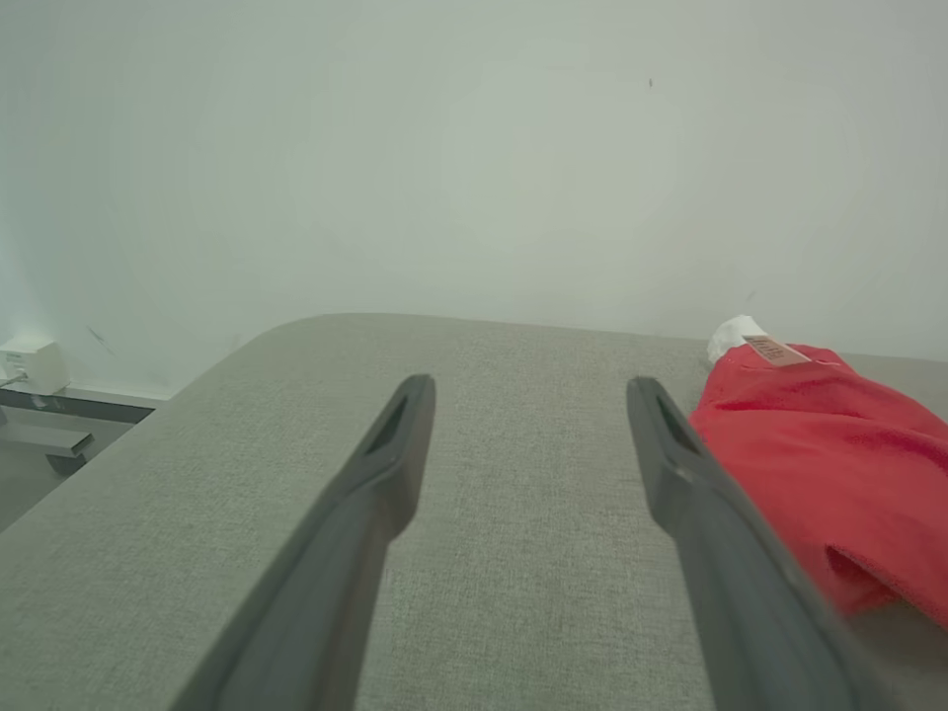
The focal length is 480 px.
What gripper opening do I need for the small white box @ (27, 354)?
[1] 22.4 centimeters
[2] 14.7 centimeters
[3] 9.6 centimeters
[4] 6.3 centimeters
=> 3
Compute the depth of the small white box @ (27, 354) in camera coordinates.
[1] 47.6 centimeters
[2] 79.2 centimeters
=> 2
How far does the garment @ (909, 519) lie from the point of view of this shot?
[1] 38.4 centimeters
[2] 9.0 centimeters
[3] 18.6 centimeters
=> 3
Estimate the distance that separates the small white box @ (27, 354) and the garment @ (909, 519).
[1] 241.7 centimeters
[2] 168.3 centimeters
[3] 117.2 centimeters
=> 3
